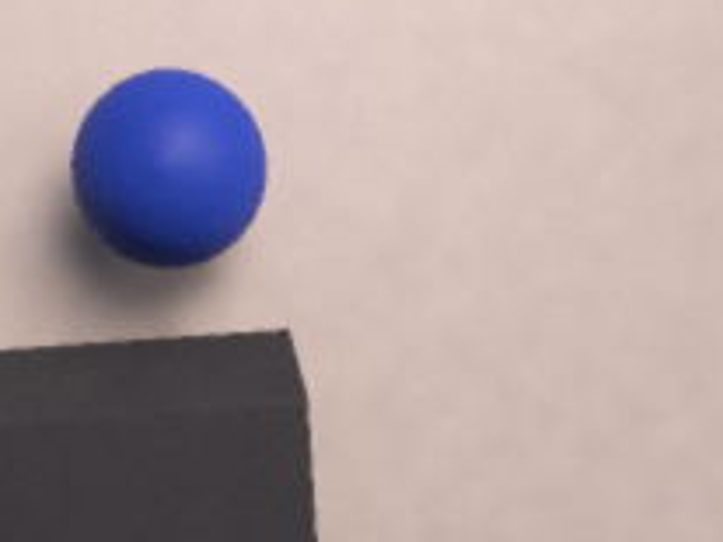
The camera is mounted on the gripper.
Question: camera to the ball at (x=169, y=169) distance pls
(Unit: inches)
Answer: ~7.7 inches

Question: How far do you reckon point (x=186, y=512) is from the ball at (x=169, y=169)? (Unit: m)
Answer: ~0.071 meters

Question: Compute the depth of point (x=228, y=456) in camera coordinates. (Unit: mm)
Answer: ~149 millimeters

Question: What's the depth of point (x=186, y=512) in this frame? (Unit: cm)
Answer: ~14.9 centimeters

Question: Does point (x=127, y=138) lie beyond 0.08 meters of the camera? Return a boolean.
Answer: true

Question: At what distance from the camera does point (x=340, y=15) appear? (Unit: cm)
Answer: ~23.7 centimeters

